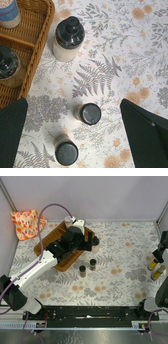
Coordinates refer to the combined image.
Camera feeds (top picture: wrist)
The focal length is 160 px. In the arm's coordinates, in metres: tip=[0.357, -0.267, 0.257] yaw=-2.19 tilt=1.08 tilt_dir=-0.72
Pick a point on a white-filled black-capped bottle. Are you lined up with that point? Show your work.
White-filled black-capped bottle: at (67, 38)
Going straight down, the gripper lands at: (55, 107)
Offset right in the image ~ 0.011 m
Offset up in the image ~ 0.127 m
Image right, in the arm's axes = (cos(yaw), sin(yaw)) = (cos(-2.19), sin(-2.19)) = (-0.580, -0.814)
Image up, in the arm's axes = (-sin(yaw), cos(yaw)) = (0.814, -0.580)
Move = offset right * image right + offset up * image up = 0.011 * (-0.580, -0.814) + 0.127 * (0.814, -0.580) = (0.097, -0.083) m
New position = tip + move = (0.357, -0.267) + (0.097, -0.083) = (0.454, -0.350) m
Length of the move = sqrt(0.097**2 + (-0.083)**2) = 0.128 m
Lined up (within 0.02 m)? 0.128 >= 0.02, so no
